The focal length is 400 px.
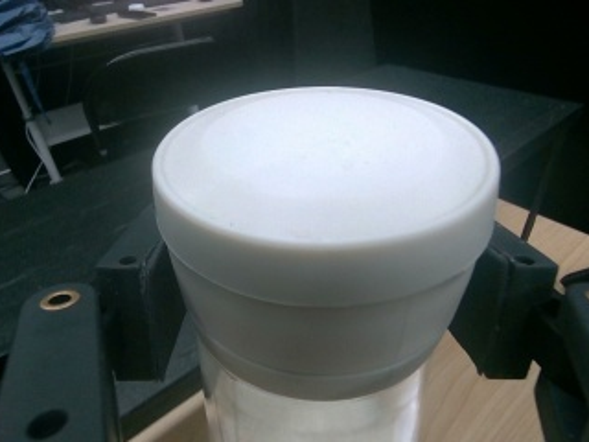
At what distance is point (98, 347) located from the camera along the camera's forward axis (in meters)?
0.059

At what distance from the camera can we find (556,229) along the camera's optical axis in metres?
0.535

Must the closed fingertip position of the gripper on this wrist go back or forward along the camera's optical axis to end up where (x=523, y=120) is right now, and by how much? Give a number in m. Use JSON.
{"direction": "forward", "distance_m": 0.191}

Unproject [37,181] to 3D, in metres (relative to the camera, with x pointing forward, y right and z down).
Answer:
(1.969, -1.319, -0.203)

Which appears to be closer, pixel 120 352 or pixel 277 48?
pixel 120 352

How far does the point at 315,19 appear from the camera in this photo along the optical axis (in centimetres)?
128.7

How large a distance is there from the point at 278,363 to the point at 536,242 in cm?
54.7

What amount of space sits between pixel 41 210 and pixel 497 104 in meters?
0.347

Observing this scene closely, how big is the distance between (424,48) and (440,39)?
0.212 ft

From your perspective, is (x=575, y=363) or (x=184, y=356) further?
(x=184, y=356)

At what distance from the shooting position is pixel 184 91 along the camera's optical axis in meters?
0.963

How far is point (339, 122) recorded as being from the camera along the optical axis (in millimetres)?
79

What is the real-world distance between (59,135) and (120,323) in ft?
6.576

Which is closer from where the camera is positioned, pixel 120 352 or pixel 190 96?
pixel 120 352

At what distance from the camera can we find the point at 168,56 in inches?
33.24

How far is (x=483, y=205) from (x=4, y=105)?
2262mm

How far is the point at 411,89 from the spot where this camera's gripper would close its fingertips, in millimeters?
312

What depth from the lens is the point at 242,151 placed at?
2.79 inches

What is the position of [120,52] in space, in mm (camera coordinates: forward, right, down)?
(1861, -835, -808)

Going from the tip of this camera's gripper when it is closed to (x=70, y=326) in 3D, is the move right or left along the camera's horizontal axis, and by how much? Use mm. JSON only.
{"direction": "left", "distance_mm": 41}

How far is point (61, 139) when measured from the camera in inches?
69.65

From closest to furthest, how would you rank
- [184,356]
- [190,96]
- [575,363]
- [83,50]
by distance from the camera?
1. [575,363]
2. [184,356]
3. [190,96]
4. [83,50]

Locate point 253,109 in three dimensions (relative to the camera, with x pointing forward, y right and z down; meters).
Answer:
(0.084, -0.009, -0.024)

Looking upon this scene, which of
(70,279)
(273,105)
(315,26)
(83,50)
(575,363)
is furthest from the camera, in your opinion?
(83,50)

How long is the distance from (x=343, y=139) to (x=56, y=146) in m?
2.286

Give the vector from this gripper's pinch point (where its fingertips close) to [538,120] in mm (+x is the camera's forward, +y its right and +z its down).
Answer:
(187, 174, -80)

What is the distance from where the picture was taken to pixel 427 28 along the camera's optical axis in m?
1.167
